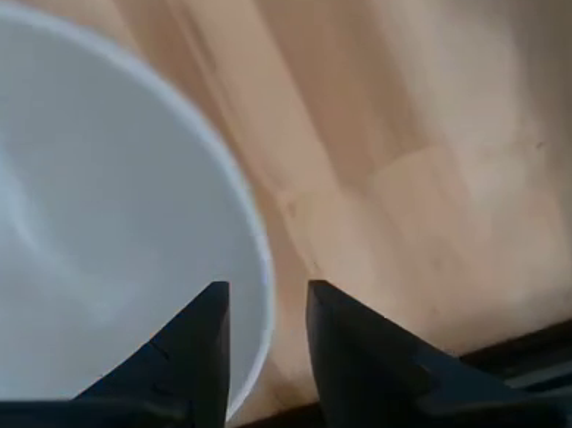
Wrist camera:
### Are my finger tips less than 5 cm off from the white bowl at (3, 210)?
no

